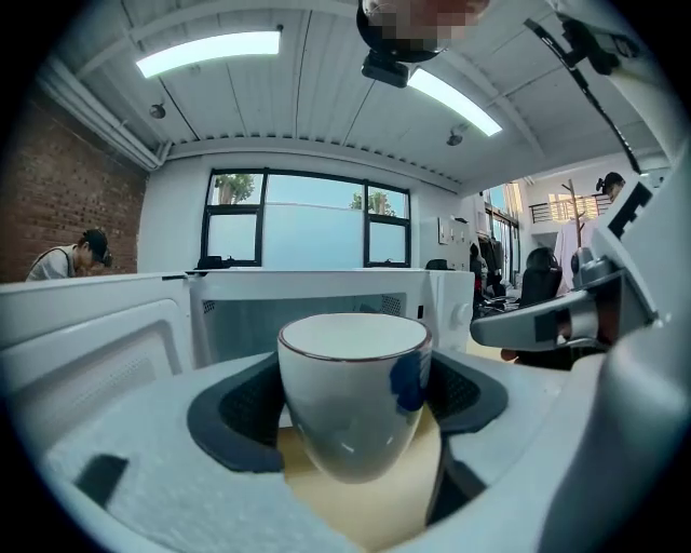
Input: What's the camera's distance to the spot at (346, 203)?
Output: 261 centimeters.
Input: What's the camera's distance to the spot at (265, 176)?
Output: 226 centimeters.
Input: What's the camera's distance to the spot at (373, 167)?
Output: 240 centimeters.
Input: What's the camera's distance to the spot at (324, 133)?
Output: 188 centimeters.
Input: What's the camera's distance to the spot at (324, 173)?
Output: 248 centimeters.
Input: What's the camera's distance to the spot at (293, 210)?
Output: 241 centimeters.
